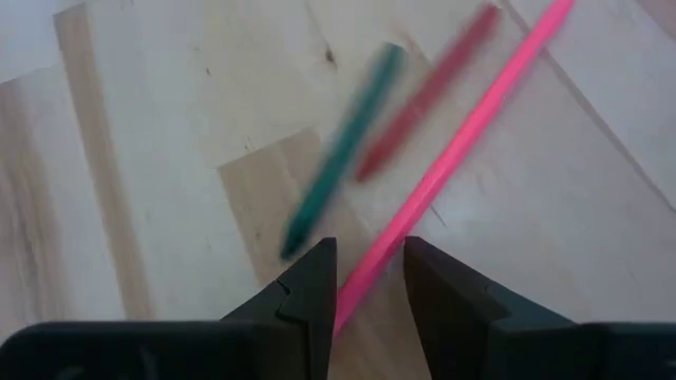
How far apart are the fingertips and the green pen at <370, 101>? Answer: 2 inches.
